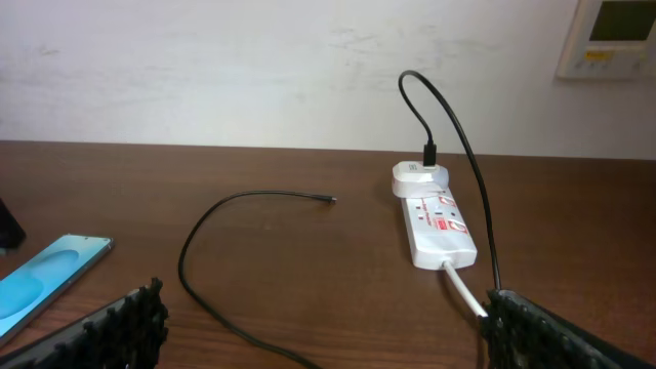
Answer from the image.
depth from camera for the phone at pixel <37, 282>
32.2 centimetres.
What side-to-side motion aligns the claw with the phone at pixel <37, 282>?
Left by 28.2 centimetres.
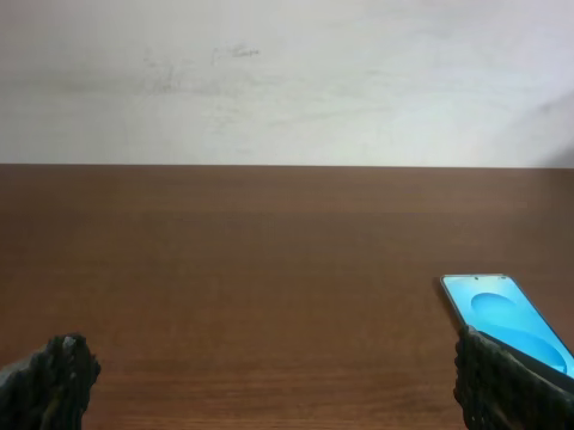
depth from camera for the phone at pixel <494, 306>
33.9 centimetres.
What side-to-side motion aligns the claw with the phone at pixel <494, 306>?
Right by 19.0 centimetres.
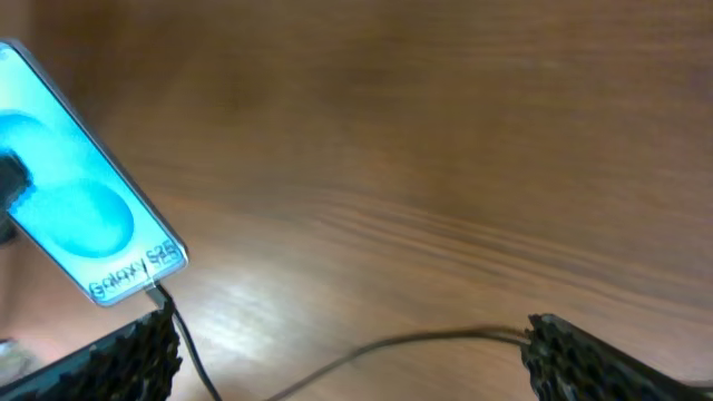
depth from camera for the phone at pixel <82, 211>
21.0 centimetres.
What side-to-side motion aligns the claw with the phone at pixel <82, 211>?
Left by 15.9 centimetres.
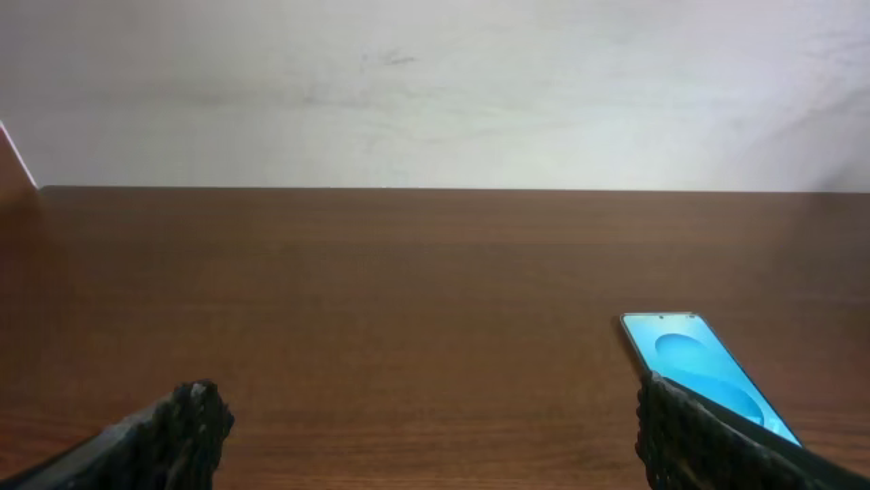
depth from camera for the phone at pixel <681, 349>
33.9 centimetres.
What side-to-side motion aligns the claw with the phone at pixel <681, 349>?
Right by 19.0 centimetres.
